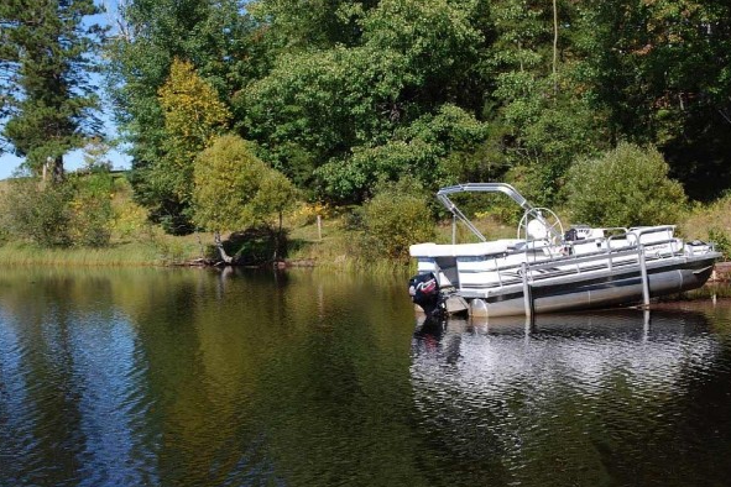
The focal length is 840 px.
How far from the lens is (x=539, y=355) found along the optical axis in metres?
19.7

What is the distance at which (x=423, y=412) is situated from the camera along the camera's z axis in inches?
601

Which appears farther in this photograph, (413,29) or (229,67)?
(229,67)

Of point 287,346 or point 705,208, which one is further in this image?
point 705,208

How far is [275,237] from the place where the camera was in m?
47.9

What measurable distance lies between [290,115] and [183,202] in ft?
28.6

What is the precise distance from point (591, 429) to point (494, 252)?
11213 mm

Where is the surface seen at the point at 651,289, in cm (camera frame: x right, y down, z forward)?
(878, 143, 2579)

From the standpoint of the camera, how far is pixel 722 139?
41.0 metres

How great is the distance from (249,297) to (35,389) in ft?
49.1

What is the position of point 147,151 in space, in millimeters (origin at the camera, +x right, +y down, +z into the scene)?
(-14171, -5999, 54728)

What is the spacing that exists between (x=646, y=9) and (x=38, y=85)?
158ft

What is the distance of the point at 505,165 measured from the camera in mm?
44584

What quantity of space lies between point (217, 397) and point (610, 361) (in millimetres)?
8631

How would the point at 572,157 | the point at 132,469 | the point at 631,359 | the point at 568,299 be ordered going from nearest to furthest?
the point at 132,469, the point at 631,359, the point at 568,299, the point at 572,157

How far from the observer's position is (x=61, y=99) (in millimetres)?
67071

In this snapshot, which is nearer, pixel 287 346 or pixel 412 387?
pixel 412 387

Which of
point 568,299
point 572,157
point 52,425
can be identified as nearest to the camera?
point 52,425

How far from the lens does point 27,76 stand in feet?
215

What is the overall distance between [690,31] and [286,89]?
2179cm

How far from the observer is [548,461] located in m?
12.5

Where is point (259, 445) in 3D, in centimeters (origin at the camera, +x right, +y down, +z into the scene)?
(-173, 329, 1369)

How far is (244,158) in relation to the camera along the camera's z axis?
45.5m
